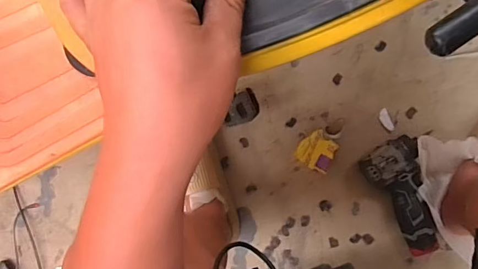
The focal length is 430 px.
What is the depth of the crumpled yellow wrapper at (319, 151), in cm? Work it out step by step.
Edges: (324, 130), (304, 165)
True size ≈ 7.9 cm
Size in the image = √((324 − 304)² + (165 − 130)²) = 40 px
Depth = focal length × true size ÷ size in the image = 430 × 7.9 ÷ 40 = 84.9 cm
